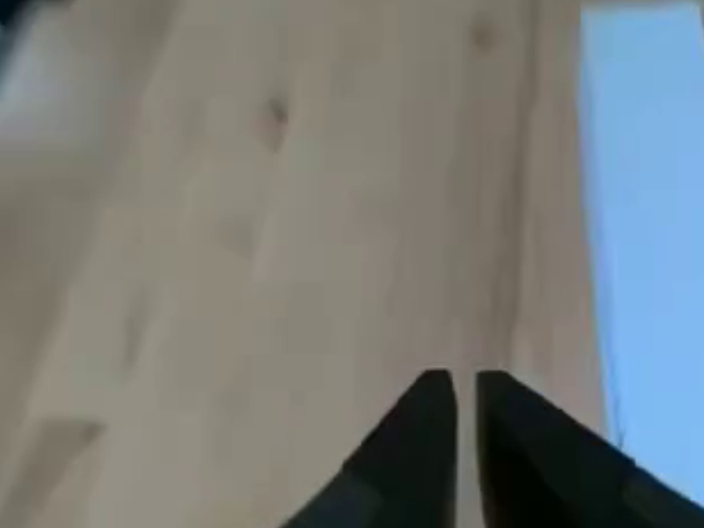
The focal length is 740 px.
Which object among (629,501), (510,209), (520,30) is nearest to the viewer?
(629,501)

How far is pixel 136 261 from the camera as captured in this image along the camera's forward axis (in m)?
0.357

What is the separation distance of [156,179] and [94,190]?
1.28 inches

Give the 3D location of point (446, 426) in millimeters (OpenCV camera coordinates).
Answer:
(11, 19, 84)

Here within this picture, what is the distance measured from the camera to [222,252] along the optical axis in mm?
350

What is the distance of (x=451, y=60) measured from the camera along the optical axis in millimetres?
384

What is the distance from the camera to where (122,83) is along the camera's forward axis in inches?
16.56

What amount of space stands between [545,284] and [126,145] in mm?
227

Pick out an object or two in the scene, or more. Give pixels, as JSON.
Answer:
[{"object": "strip", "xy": [682, 268]}]

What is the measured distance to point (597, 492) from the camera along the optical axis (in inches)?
2.65

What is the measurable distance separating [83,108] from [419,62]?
0.184 meters

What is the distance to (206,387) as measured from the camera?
317 mm

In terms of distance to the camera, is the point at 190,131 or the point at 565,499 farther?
the point at 190,131

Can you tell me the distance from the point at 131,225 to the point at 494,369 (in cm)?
18.9

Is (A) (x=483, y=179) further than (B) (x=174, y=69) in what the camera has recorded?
No

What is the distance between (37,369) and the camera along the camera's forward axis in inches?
13.28

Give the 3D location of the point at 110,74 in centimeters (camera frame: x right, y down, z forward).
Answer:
(-13.3, -10.5, 42.6)

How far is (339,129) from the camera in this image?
37.5cm
